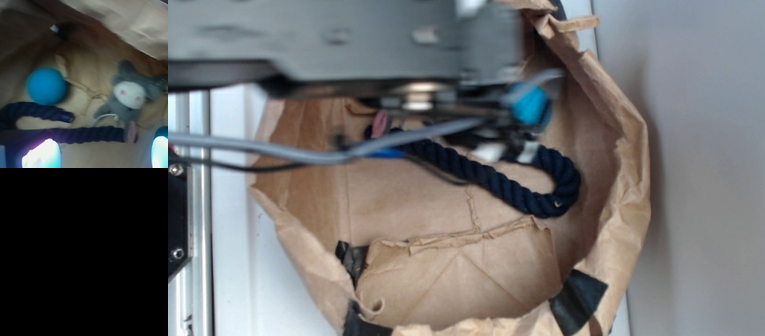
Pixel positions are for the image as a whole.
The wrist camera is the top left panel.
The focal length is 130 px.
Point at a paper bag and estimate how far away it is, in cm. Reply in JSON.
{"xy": [158, 28], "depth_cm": 6.4}
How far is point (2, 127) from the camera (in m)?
0.134
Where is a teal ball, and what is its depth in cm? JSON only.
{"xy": [45, 86], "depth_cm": 13.3}
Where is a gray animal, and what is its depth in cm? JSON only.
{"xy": [133, 95], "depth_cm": 11.8}
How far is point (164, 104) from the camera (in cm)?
15.6
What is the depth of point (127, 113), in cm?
12.7
